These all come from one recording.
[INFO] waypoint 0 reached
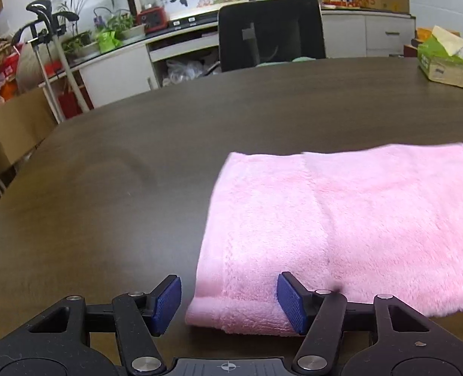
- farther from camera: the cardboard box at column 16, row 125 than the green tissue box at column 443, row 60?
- yes
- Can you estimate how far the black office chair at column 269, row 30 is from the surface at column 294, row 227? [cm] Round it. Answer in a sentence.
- The direct distance between the surface at column 294, row 227 and the black office chair at column 269, row 30 works out to 110 cm.
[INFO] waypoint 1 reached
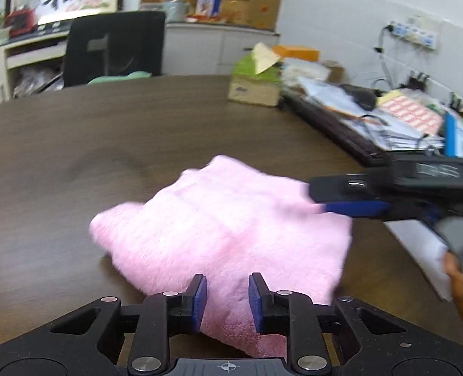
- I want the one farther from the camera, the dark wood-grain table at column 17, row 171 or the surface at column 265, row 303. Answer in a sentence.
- Between the dark wood-grain table at column 17, row 171 and the surface at column 265, row 303, the object deeper in the scene is the dark wood-grain table at column 17, row 171.
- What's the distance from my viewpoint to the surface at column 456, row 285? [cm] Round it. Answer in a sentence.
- The camera depth at the surface at column 456, row 285 is 14 cm.
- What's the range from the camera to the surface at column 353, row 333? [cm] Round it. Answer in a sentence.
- From where the picture was taken, the surface at column 353, row 333 is about 7 cm away.
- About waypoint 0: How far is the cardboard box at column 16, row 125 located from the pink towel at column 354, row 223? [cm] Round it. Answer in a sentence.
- Going straight from the cardboard box at column 16, row 125 to the pink towel at column 354, row 223 covers 164 cm.
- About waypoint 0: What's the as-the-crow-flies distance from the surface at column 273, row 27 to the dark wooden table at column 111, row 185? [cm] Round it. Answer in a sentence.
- Measured point to point, the surface at column 273, row 27 and the dark wooden table at column 111, row 185 are 102 cm apart.
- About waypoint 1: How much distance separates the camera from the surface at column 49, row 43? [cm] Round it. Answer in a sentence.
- Along the camera's viewing axis, the surface at column 49, row 43 is 114 cm out.
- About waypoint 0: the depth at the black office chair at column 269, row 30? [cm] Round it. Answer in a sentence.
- The camera sees the black office chair at column 269, row 30 at a depth of 102 cm.
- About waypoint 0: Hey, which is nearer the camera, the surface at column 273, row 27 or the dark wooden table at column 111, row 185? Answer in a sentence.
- Between the surface at column 273, row 27 and the dark wooden table at column 111, row 185, the one that comes first in depth is the dark wooden table at column 111, row 185.
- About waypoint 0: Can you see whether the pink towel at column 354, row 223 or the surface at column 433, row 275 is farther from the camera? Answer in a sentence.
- Comparing the pink towel at column 354, row 223 with the surface at column 433, row 275, the object at greater depth is the pink towel at column 354, row 223.
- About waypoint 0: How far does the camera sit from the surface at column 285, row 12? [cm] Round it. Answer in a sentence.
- The z-distance from the camera to the surface at column 285, row 12 is 96 cm.
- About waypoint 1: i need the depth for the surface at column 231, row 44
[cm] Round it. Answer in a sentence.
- The estimated depth of the surface at column 231, row 44 from the camera is 159 cm.
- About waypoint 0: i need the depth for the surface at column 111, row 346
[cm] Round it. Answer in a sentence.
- The surface at column 111, row 346 is at a depth of 14 cm.
